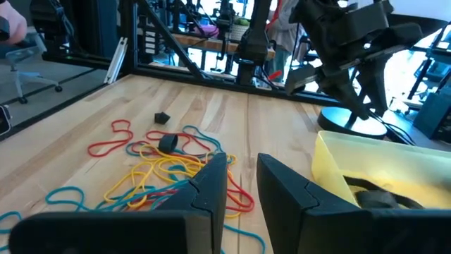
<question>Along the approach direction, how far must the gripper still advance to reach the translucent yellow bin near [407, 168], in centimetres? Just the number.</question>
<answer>24.7</answer>
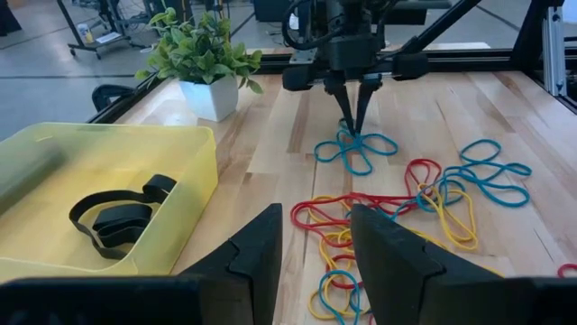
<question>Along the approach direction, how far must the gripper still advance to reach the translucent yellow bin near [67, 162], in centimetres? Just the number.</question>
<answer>27.4</answer>
